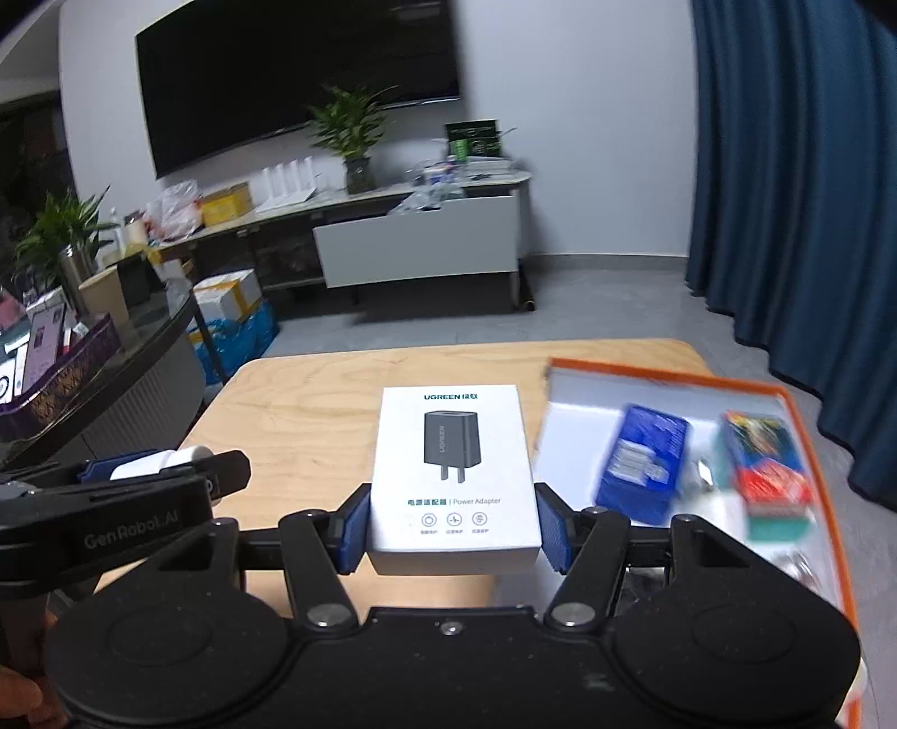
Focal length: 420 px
far object the potted plant near (350, 122) vs the white power-adapter box:
the potted plant
the white power-adapter box_width:
5cm
direct distance the potted plant near (350, 122)–the white power-adapter box near (453, 497):
139cm
